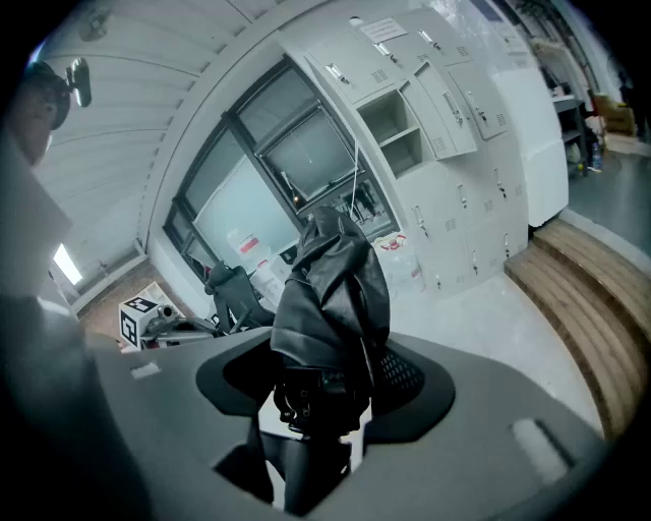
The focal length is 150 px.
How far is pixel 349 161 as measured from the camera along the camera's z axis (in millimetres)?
1488

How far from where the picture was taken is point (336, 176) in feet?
5.286

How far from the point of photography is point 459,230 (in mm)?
754

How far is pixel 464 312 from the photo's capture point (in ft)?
2.655

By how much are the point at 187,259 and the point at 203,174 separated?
6.112ft

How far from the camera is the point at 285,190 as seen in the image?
160.2cm

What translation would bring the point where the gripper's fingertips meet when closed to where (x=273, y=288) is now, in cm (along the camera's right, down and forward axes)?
(-51.5, 26.1, 133.8)

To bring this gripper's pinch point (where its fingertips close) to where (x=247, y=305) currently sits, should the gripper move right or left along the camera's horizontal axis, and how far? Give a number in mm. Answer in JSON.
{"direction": "left", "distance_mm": 707}

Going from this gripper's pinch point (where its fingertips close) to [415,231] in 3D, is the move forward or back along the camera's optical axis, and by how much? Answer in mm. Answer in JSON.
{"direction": "forward", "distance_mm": 718}

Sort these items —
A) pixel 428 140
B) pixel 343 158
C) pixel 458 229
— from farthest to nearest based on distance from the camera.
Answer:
1. pixel 343 158
2. pixel 458 229
3. pixel 428 140

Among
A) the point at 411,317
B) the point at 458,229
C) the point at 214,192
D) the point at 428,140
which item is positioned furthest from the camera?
the point at 214,192

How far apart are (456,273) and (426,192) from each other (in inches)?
23.99

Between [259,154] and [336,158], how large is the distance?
82.4 centimetres

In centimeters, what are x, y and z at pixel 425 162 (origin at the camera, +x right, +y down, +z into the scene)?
(58.8, -55.9, 73.4)

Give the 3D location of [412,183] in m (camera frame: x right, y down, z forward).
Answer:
(0.455, -0.386, 0.707)

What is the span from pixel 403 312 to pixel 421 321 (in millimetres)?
171

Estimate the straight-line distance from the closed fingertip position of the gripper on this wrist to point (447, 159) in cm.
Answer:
97.9

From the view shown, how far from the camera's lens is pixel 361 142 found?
88.3cm

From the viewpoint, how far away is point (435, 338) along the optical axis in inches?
32.26

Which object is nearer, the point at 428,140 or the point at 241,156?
the point at 428,140

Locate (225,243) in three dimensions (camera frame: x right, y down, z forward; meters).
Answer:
(-1.588, -0.202, 2.160)

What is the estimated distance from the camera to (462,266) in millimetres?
847

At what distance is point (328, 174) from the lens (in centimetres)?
161.0

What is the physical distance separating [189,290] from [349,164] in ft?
11.368

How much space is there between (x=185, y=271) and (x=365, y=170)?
139.71 inches

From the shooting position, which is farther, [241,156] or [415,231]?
[241,156]

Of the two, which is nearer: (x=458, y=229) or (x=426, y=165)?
(x=426, y=165)
